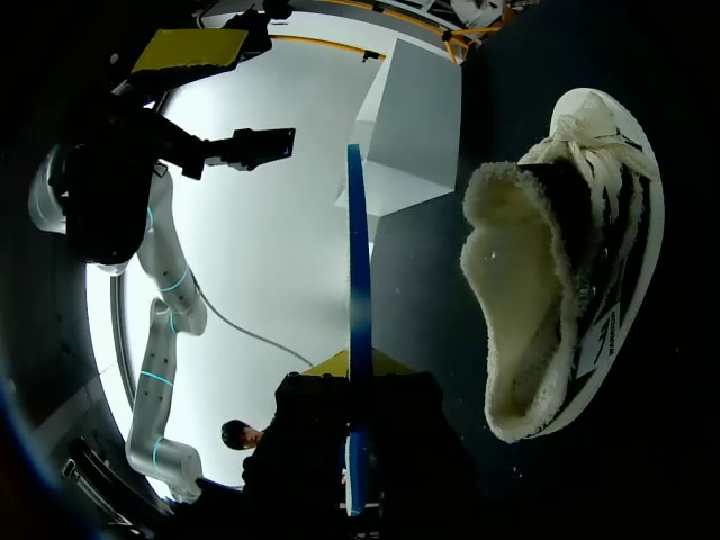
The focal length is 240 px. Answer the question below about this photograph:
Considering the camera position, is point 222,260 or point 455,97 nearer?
point 455,97

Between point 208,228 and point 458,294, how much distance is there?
159.7cm

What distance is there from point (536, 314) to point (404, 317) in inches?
12.10

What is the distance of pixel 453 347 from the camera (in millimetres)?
263

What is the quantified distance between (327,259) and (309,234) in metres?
0.197

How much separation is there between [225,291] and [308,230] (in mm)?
712

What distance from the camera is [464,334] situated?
9.88 inches

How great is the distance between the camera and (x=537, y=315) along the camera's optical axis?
113mm

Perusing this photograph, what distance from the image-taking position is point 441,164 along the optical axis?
0.318 m

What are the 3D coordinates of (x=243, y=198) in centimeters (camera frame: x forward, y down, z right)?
(137.2, -44.7, -77.3)

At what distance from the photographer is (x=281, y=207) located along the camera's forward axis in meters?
1.426

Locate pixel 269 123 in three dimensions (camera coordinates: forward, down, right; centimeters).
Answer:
(133.1, -99.1, -63.7)

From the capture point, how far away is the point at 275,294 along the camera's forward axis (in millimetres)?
1486

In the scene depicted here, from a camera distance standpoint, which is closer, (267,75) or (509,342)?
(509,342)

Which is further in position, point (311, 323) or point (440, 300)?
point (311, 323)

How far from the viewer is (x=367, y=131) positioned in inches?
24.97

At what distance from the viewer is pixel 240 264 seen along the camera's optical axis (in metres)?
1.418

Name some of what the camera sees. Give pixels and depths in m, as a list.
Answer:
- fleece-lined shoe [563,271]: 0.062 m
